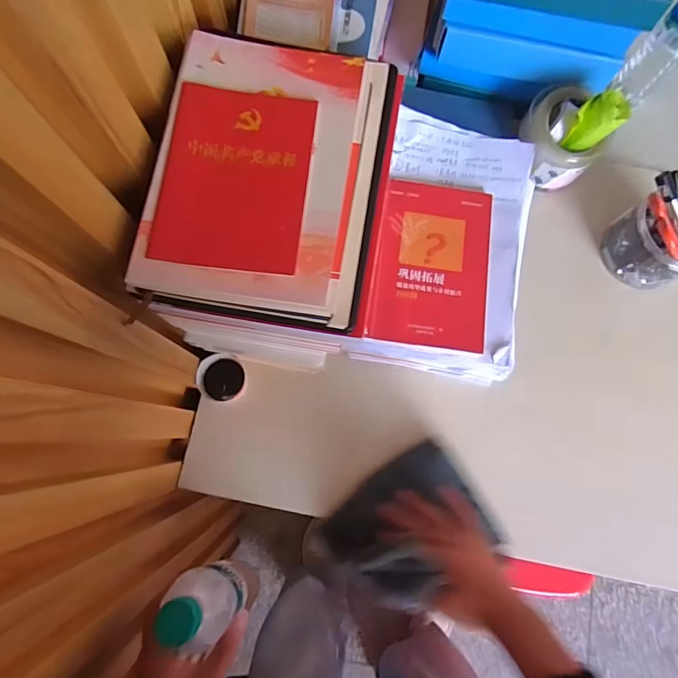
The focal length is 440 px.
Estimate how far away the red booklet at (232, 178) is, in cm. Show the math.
Endpoints: (244, 91), (218, 268)
Actual size ≈ 13.1 cm
Size in pixels = √((244 − 218)² + (268 − 91)²) = 179 px
Distance = focal length × actual size / size in pixels = 440 × 13.1 / 179 = 32.2 cm
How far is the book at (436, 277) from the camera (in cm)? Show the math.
Endpoints: (443, 185), (422, 346)
Actual size ≈ 19.9 cm
Size in pixels = √((443 − 422)² + (346 − 185)²) = 162 px
Distance = focal length × actual size / size in pixels = 440 × 19.9 / 162 = 54.0 cm
